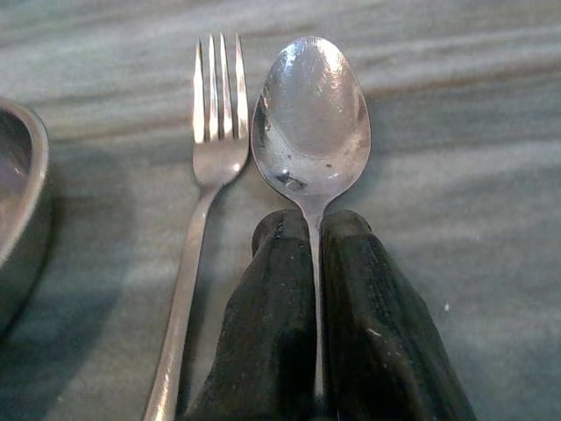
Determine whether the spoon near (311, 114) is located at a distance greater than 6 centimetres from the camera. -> yep
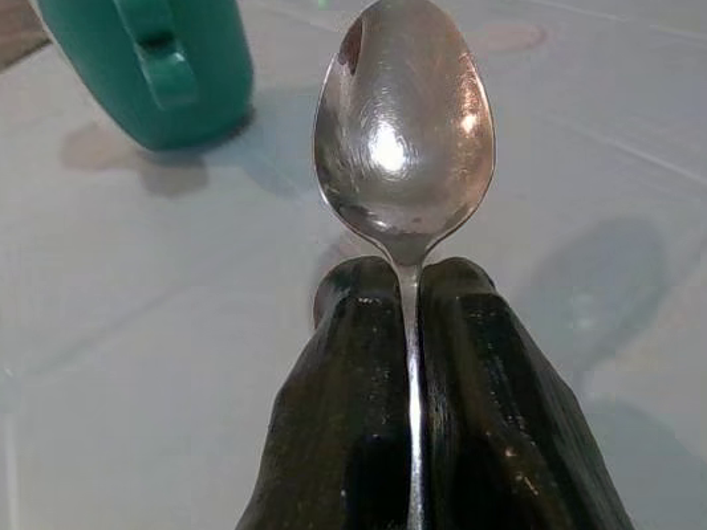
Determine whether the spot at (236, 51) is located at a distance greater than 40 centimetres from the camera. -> nope
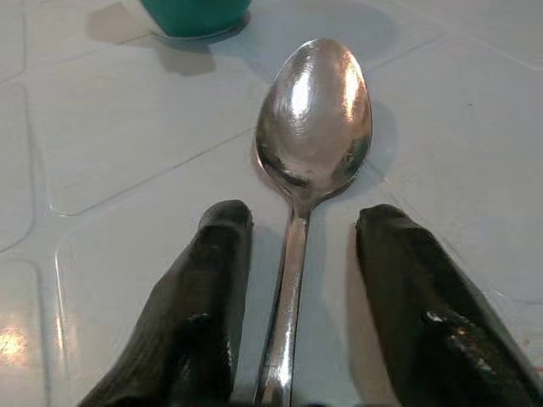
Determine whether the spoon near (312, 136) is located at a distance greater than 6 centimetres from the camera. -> yep
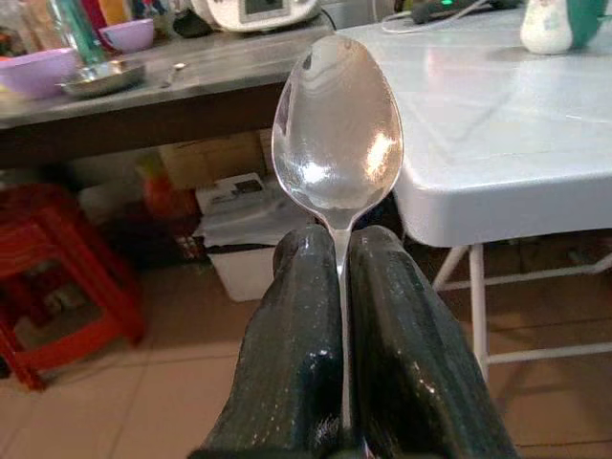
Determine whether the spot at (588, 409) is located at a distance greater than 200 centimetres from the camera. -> nope
